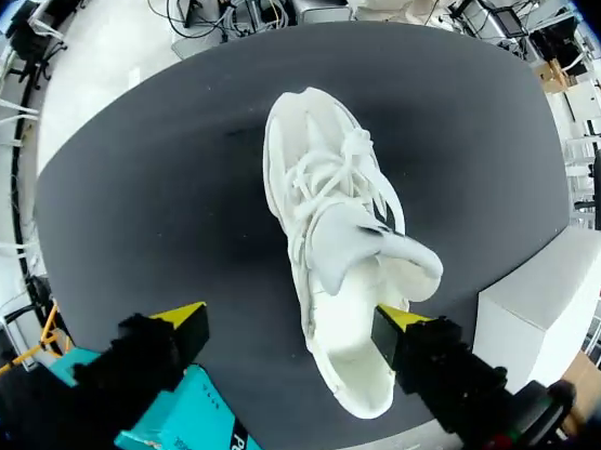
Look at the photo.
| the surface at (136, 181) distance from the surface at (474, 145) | 43.9 centimetres |
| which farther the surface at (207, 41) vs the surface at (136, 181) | the surface at (207, 41) |
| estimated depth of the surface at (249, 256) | 23.7 centimetres |
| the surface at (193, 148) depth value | 22.5 centimetres |
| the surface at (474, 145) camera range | 22.3 centimetres |
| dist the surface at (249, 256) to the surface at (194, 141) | 14.5 centimetres |
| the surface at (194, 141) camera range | 22.4 centimetres |
